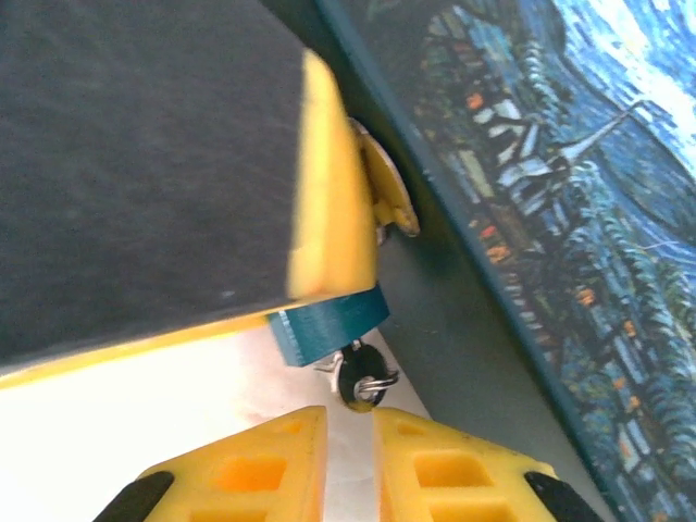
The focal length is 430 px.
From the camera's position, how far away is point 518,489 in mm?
59

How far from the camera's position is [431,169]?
6.4cm

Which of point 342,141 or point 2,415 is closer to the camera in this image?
point 342,141

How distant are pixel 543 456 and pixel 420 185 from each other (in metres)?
0.054

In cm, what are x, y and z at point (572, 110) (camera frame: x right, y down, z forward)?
(3.8, -2.6, 7.2)

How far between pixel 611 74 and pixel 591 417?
5.9cm

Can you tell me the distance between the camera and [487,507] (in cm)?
5.8

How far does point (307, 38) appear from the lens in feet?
0.237

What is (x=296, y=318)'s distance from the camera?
0.071m

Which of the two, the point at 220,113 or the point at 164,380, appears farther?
the point at 164,380

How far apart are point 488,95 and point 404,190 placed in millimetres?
20

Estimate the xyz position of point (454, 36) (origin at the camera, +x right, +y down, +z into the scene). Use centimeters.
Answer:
(1.7, -3.6, 6.7)

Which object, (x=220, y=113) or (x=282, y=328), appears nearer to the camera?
(x=220, y=113)

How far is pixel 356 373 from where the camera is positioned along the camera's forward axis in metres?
0.092

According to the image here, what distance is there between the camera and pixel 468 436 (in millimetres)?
75

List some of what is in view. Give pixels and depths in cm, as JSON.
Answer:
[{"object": "padlock", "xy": [326, 323], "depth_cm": 7.3}, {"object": "key", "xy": [362, 377], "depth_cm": 9.2}]

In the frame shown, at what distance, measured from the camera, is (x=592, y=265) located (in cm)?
6.9

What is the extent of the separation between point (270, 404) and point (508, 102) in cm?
10.1
